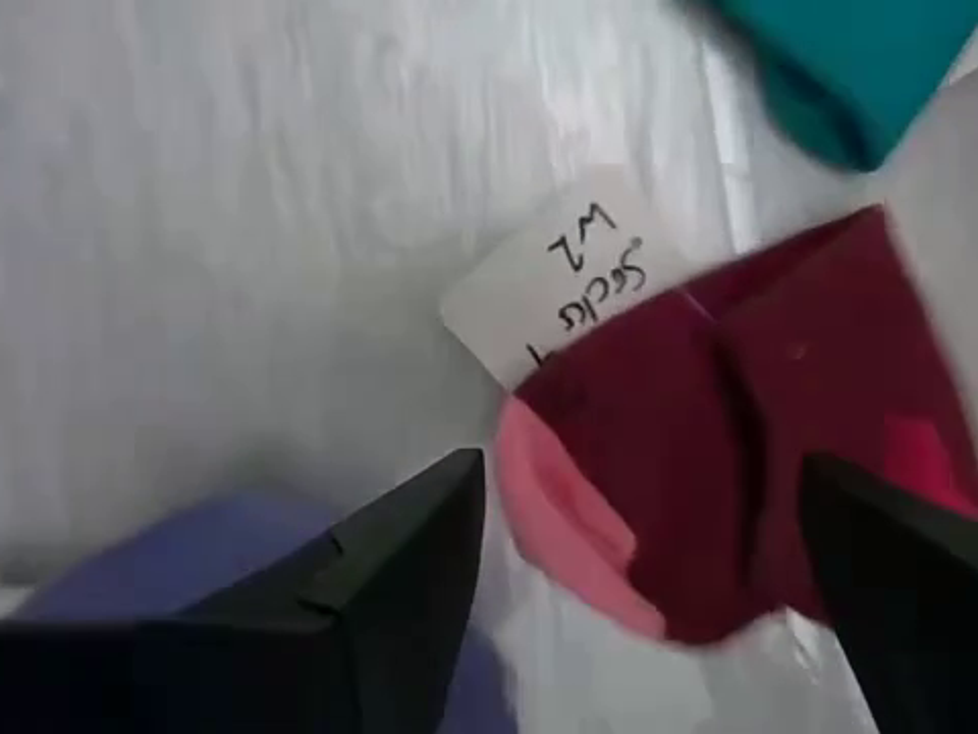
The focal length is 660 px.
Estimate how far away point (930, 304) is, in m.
0.16
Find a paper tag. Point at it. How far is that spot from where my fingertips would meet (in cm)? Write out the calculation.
Where the fingertips would meet: pixel (650, 480), depth ≈ 10.9 cm
Paper tag: pixel (559, 286), depth ≈ 14.3 cm
Ahead = object depth − fingertip depth = 14.3 − 10.9 = 3.4 cm
Right of the fingertips ≈ -1.6 cm
Down from the fingertips ≈ -3.6 cm
Distance = √(ahead² + right² + down²) = √(3.4² + (-1.6)² + (-3.6)²) = 5.2 cm
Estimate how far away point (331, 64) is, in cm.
14.1
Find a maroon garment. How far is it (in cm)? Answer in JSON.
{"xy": [775, 427], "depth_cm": 14.3}
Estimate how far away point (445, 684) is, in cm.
8.3
